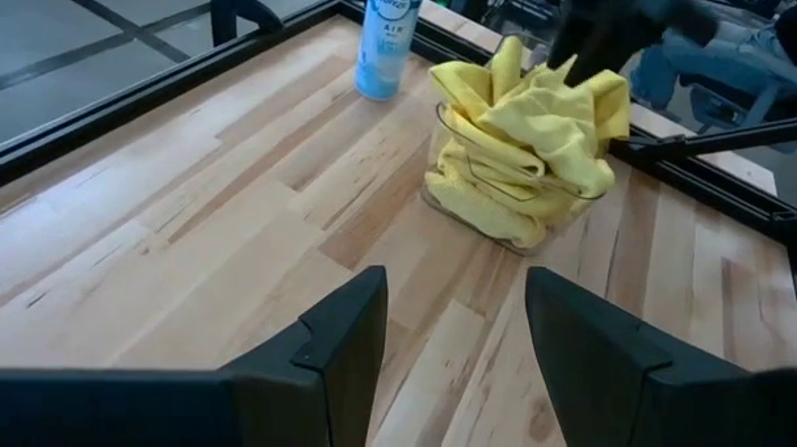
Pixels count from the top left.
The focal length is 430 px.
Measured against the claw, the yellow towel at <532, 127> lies right.
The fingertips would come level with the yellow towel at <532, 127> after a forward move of 28.6cm.
